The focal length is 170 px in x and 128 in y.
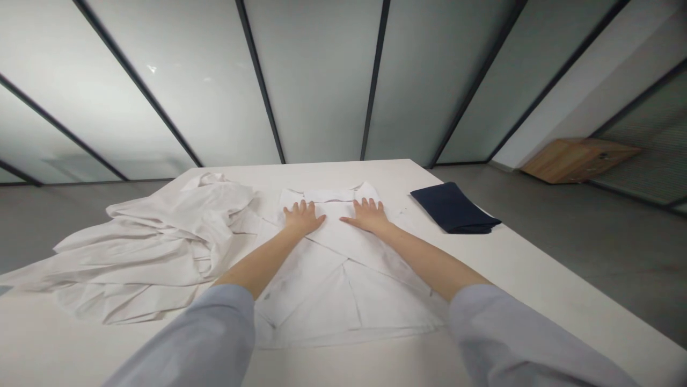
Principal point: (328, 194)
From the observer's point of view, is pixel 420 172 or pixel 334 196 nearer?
pixel 334 196

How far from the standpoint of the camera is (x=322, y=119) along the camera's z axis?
173.7cm

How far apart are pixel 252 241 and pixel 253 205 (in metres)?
0.20

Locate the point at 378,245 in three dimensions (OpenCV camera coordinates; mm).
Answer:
(130, 174, 433)

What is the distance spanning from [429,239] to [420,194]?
8.93 inches

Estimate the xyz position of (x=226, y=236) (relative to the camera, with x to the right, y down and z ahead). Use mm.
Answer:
(-254, 136, 414)

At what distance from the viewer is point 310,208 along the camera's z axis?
51.8cm

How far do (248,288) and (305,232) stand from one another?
189 millimetres

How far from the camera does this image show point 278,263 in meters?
0.35

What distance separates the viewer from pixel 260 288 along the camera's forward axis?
30.3cm

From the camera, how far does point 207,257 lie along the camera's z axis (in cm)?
38.7

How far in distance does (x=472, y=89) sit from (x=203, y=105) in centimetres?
252.1

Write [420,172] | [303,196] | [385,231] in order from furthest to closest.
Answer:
[420,172] > [303,196] > [385,231]

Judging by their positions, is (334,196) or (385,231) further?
(334,196)

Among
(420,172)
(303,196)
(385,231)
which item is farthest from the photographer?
(420,172)

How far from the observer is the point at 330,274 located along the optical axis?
36.3 centimetres

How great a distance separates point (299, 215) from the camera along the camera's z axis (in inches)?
18.65

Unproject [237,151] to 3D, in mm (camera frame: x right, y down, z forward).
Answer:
(-1073, -671, 1956)

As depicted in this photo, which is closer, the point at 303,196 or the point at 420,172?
the point at 303,196

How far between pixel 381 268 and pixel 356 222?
0.536ft

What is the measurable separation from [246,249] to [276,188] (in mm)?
332

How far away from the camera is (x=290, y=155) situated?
6.841 ft

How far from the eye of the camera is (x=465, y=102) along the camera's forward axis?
1.66m
